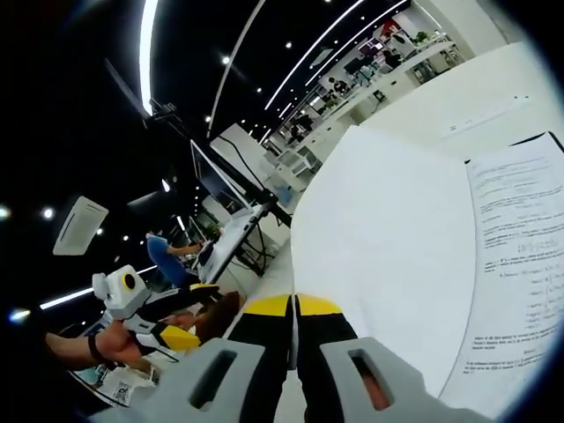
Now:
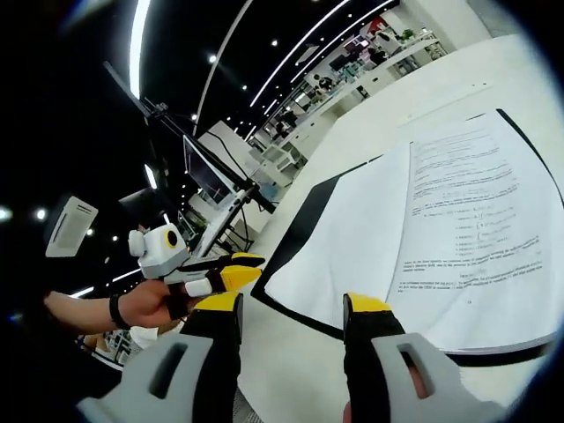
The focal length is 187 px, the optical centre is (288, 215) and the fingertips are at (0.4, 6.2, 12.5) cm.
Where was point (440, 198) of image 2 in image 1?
[515, 252]
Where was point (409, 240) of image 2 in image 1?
[480, 305]
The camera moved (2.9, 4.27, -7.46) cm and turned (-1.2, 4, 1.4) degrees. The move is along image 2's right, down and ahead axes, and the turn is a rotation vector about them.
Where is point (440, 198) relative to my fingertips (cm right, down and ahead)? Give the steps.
Same point in image 1: (515, 252)
Lens distortion: too large to triangulate
Depth ~ 14.8 cm
Right of the camera ~ 15.9 cm
Down from the camera ~ -1.8 cm
From the fingertips = (right, down, depth) - fingertips = (15.9, -1.8, 14.8) - (0.4, 6.2, 12.5) = (15.5, -8.0, 2.3) cm
Would closing now pinch that exact spot? no
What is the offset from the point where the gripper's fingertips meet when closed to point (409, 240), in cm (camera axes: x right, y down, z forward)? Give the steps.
Same point in image 1: (480, 305)
Lens distortion: too large to triangulate
Depth ~ 15.6 cm
Right of the camera ~ 11.9 cm
Down from the camera ~ 2.4 cm
From the fingertips = (right, down, depth) - fingertips = (11.9, 2.4, 15.6) - (0.4, 6.2, 12.5) = (11.5, -3.8, 3.1) cm
Would closing now pinch that exact spot? no
